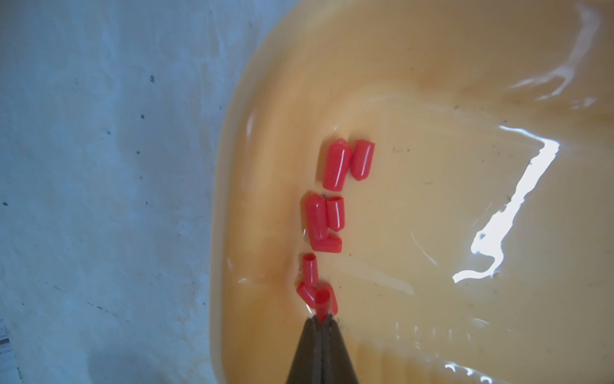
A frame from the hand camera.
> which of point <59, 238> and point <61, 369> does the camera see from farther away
Point <61, 369>.
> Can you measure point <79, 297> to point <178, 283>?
12.1 cm.
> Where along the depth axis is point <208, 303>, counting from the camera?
16.3 cm.
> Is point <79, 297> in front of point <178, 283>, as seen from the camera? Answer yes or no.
No.
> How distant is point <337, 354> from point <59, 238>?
24.6 cm.
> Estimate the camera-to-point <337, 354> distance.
7.1 cm.
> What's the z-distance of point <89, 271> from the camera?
18.3 cm.
